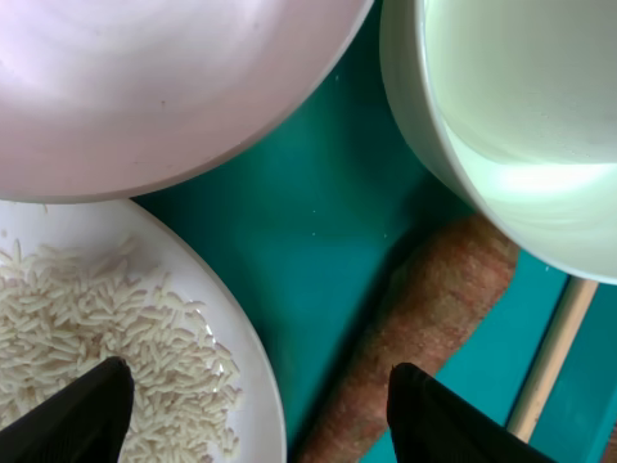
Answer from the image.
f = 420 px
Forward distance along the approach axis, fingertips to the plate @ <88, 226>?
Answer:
3.4 centimeters
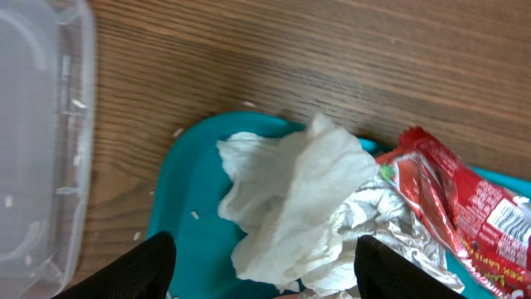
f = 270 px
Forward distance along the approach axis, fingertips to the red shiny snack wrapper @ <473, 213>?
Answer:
5.6 centimeters
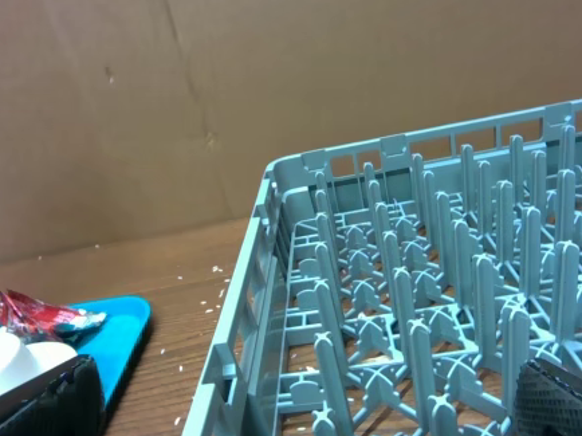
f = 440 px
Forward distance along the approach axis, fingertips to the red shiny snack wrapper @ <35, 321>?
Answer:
27.8 centimeters
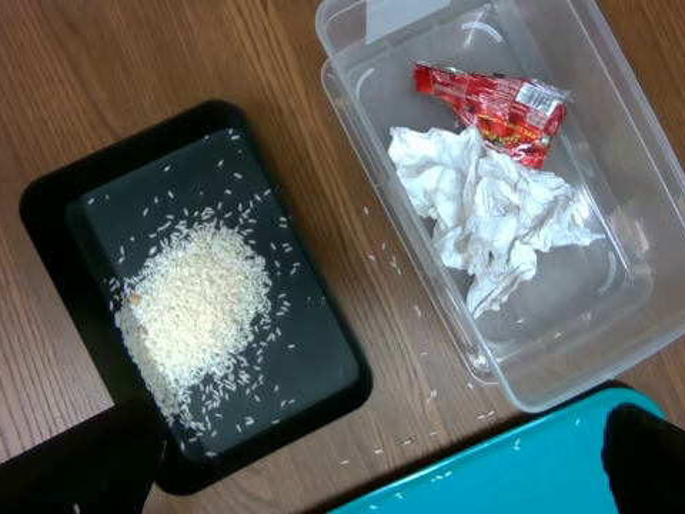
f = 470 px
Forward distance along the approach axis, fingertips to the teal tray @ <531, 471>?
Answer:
21.8 centimeters
